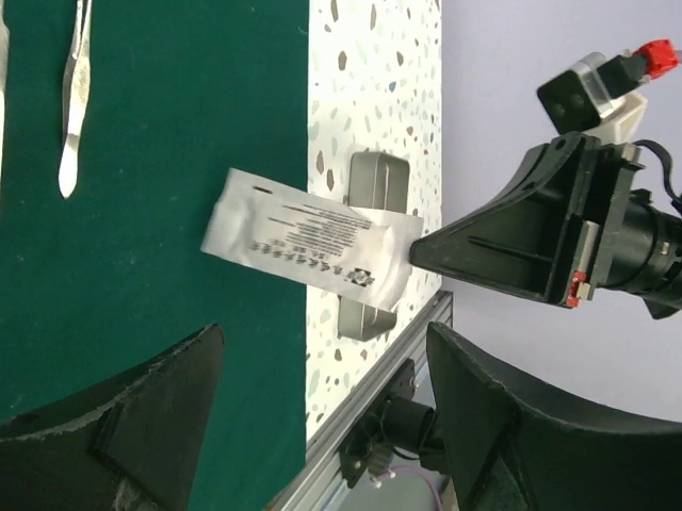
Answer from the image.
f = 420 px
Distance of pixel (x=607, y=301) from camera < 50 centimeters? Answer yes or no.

No.

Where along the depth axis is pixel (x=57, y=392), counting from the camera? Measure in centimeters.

20.8

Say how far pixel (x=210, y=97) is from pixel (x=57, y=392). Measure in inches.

7.5

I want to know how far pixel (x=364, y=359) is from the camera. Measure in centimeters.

51.3

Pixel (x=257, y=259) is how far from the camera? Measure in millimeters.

244

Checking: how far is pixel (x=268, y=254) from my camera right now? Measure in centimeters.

24.2

